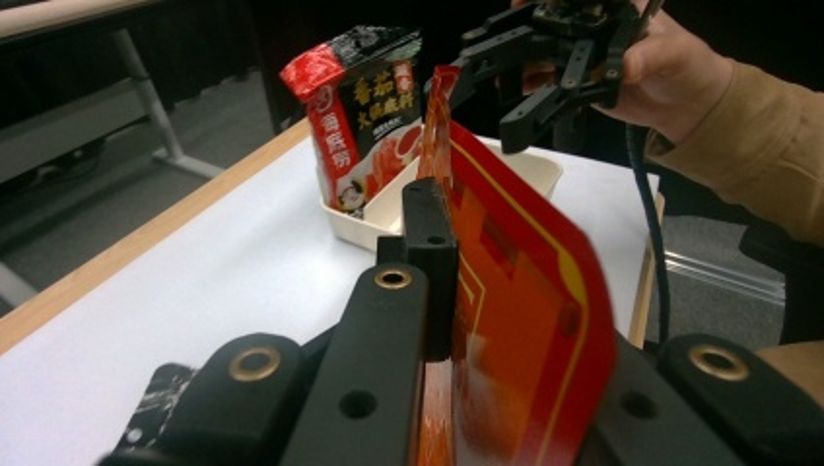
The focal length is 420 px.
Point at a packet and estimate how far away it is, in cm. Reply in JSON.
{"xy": [350, 76], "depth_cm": 39.9}
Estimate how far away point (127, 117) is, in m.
1.671
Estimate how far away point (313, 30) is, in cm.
148.0
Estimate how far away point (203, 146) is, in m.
2.003
